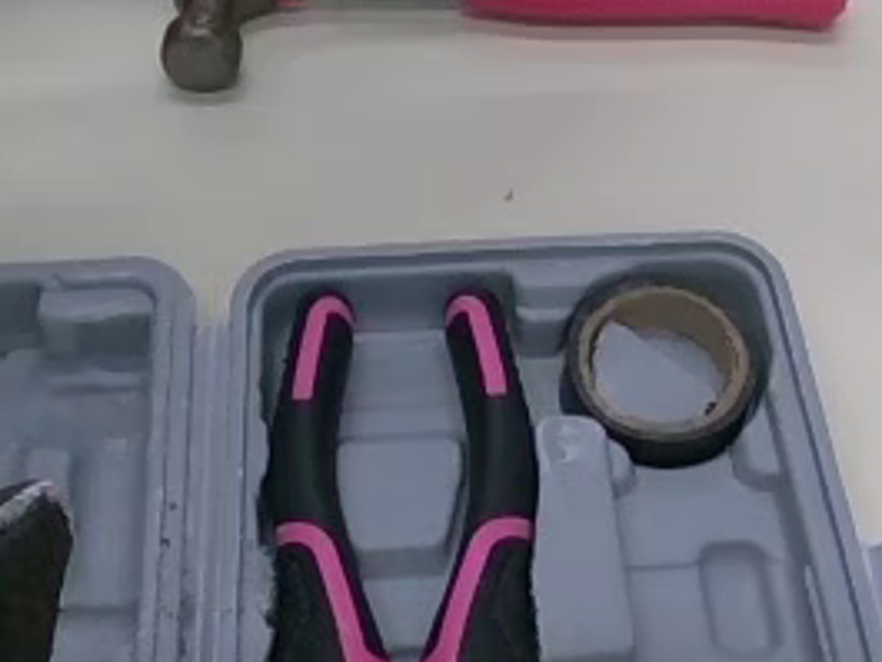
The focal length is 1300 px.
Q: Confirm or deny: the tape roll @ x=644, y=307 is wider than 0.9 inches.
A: yes
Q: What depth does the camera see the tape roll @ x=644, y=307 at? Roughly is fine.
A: 28 centimeters
